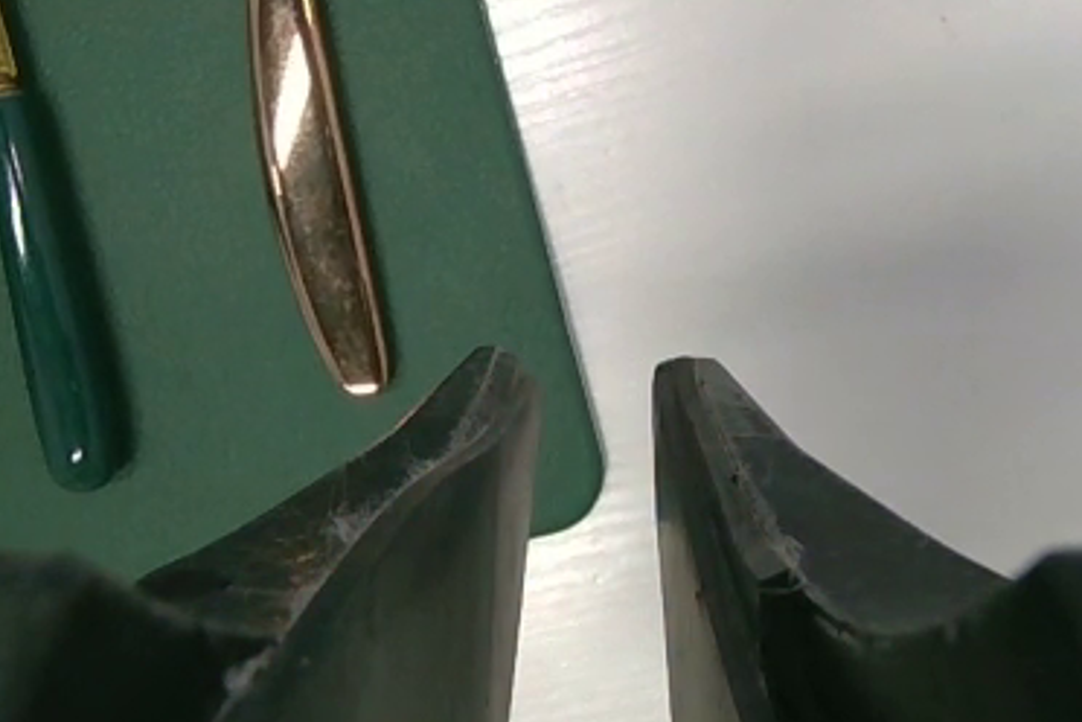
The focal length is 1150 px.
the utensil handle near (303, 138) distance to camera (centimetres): 22.5
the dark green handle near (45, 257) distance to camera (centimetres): 22.6
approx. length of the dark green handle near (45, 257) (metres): 0.081
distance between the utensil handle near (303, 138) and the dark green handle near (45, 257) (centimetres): 5.7
